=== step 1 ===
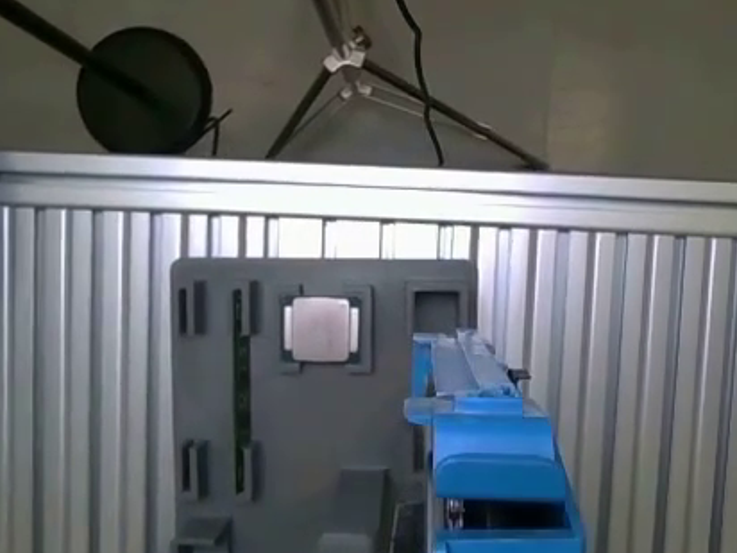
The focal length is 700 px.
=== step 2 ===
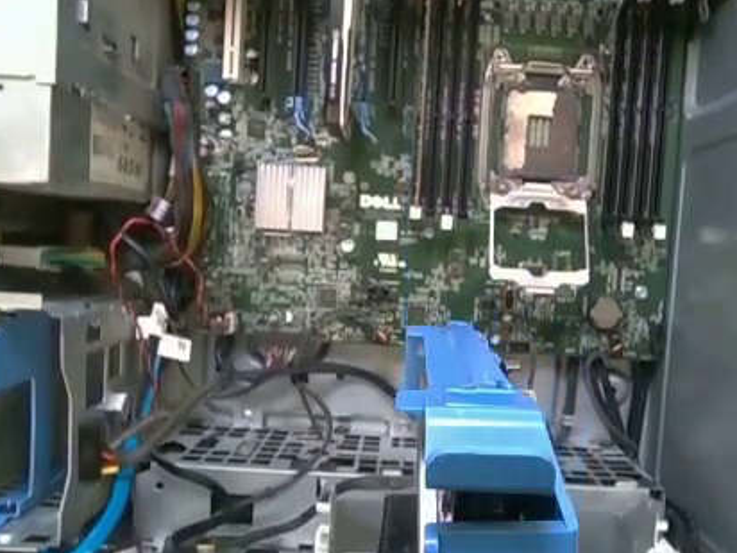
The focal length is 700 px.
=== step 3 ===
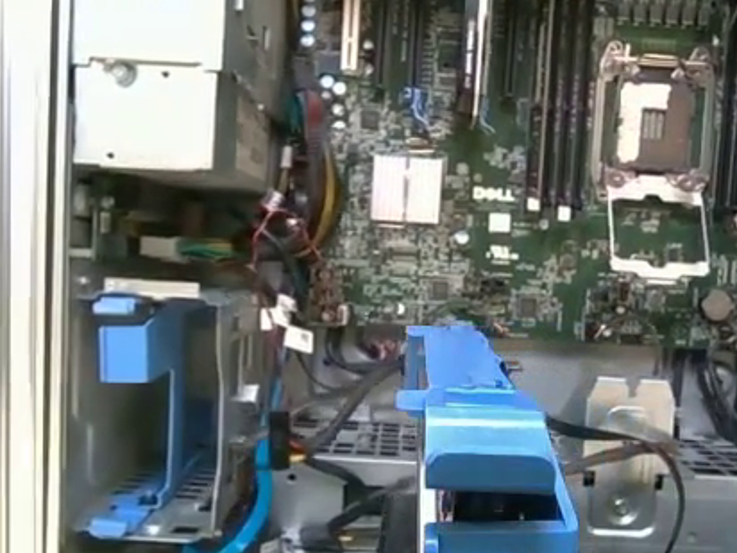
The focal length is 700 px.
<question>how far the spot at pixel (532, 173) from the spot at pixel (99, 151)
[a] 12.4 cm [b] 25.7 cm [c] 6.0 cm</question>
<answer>b</answer>
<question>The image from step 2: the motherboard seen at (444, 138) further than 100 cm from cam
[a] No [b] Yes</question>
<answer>a</answer>
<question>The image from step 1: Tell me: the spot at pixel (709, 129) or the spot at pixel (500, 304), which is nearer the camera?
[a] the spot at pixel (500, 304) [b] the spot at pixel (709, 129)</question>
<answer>a</answer>
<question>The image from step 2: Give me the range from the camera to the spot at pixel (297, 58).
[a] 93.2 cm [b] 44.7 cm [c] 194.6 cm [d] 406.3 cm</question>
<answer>b</answer>
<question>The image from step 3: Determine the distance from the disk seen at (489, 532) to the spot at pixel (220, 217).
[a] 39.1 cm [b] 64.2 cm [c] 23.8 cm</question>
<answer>a</answer>
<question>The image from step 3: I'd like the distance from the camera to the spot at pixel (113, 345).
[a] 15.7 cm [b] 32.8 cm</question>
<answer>b</answer>
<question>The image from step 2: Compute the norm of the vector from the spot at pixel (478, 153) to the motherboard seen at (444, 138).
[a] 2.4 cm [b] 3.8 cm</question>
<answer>a</answer>
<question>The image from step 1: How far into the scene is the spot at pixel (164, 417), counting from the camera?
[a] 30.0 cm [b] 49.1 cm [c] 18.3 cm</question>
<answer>b</answer>
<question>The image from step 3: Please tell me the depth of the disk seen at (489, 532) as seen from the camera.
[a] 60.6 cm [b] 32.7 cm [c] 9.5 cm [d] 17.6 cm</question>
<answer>c</answer>
